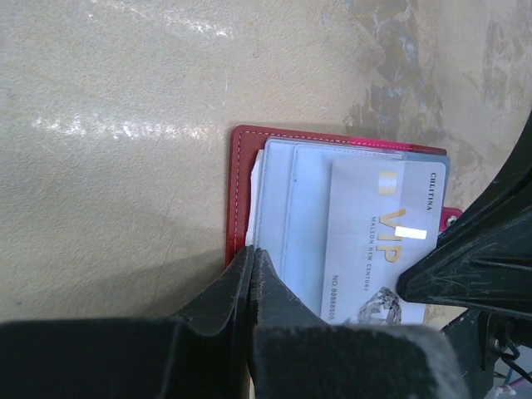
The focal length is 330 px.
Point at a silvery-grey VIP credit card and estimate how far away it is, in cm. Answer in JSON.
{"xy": [386, 203], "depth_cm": 15.2}
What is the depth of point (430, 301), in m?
0.16
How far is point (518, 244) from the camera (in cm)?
14.7
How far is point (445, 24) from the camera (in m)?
0.26
